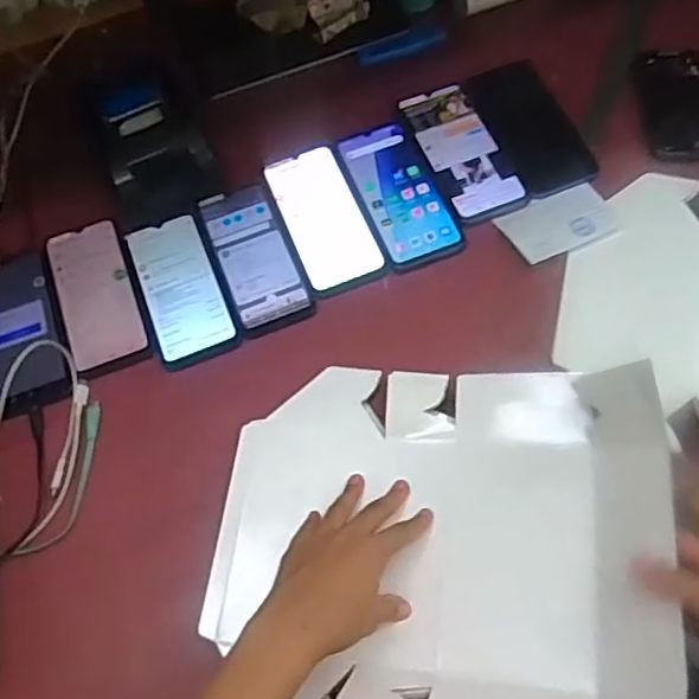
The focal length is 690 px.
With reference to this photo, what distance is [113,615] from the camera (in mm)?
556

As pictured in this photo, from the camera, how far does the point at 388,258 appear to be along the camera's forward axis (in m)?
0.668

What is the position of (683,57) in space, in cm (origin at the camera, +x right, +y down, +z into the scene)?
(36.4, -31.9, 75.6)

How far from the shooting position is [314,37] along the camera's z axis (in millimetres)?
802

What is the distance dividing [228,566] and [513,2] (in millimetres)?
680

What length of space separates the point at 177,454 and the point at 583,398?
34.7 centimetres

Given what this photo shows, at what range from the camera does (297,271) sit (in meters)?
0.668

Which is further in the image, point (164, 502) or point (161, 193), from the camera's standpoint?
point (161, 193)

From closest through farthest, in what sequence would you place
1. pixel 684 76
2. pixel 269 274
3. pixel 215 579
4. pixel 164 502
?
pixel 215 579 < pixel 164 502 < pixel 269 274 < pixel 684 76

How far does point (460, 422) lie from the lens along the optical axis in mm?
581

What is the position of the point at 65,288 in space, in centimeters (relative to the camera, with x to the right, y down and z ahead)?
(-27.6, -5.9, 67.3)

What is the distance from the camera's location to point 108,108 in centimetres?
66.8

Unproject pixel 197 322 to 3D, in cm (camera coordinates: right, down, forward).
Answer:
(-14.3, -2.5, 65.0)

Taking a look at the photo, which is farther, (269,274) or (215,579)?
(269,274)

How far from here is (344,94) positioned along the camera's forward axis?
81.3 centimetres

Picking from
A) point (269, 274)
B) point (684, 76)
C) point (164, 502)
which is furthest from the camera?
point (684, 76)

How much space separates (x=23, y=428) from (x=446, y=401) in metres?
0.368

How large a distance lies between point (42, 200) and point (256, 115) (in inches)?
9.93

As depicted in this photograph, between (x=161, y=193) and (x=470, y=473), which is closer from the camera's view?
(x=470, y=473)

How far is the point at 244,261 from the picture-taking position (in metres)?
0.675

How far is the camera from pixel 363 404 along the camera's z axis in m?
0.600

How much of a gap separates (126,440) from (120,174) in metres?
0.256

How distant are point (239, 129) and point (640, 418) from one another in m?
0.532
